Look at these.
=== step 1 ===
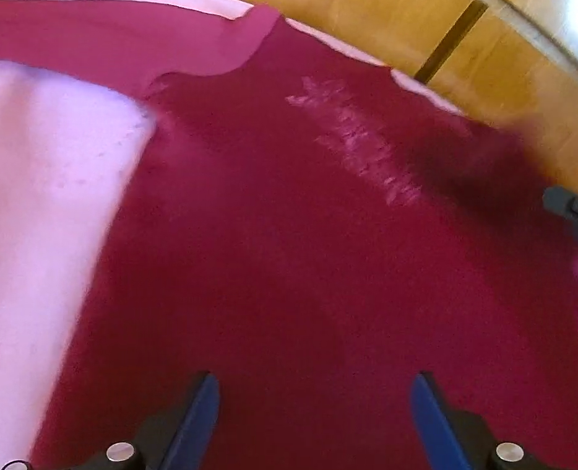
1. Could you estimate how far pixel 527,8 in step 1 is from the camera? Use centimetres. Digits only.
36.9
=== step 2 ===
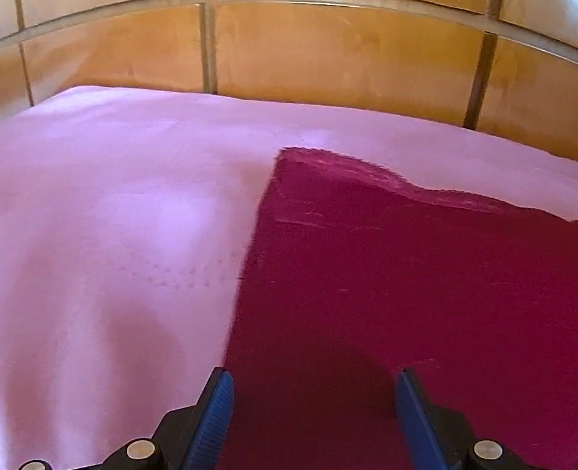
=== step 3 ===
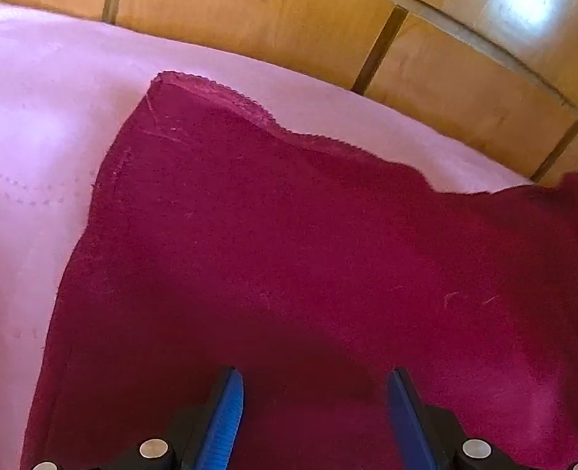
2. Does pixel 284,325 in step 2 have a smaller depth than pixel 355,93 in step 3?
yes
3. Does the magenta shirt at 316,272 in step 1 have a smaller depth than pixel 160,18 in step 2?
yes
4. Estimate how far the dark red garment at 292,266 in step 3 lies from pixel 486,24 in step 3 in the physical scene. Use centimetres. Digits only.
55.0
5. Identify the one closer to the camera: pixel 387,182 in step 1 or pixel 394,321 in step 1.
pixel 394,321 in step 1
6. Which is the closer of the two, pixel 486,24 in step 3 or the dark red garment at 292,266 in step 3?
dark red garment at 292,266 in step 3
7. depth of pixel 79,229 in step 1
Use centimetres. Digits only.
15.1
